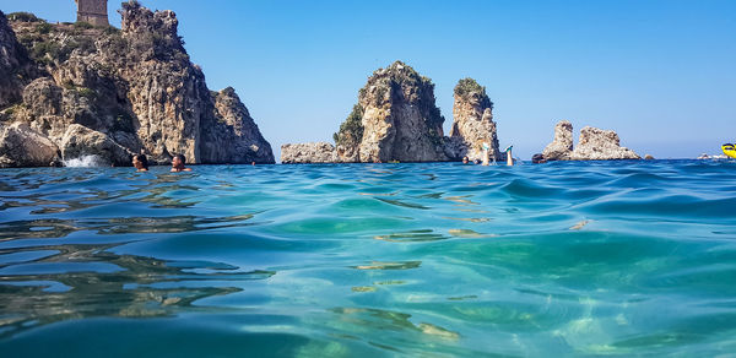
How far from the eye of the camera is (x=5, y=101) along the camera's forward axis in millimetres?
40594

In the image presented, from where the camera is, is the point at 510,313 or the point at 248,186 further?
the point at 248,186

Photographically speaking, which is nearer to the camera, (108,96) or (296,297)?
(296,297)

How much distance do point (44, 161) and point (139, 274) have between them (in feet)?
112

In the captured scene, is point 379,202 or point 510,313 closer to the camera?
point 510,313

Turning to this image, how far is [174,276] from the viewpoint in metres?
2.53

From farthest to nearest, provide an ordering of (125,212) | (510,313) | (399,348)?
1. (125,212)
2. (510,313)
3. (399,348)

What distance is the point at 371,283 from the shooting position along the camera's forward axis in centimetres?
244

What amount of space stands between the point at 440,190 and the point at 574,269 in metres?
6.16

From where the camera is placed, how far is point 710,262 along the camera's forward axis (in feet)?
8.77

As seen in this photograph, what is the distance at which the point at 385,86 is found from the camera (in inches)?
2985

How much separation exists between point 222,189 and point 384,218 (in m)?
5.88

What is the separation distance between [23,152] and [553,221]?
33.8 m

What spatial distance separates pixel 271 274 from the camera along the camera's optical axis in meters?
2.67

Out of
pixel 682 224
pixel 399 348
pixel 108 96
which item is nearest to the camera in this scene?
pixel 399 348

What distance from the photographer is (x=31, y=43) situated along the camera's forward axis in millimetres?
52031

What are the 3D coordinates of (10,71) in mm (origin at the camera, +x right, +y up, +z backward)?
(-34912, 10479, -41906)

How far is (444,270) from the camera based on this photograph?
2699 millimetres

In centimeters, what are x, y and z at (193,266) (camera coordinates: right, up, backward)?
(-114, -57, -280)

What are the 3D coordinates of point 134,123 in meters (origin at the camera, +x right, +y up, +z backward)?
(-27.89, 6.66, -51.22)

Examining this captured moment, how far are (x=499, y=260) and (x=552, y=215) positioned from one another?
2413 mm

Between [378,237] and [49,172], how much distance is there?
20.9m

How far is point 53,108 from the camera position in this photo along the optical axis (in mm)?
38656
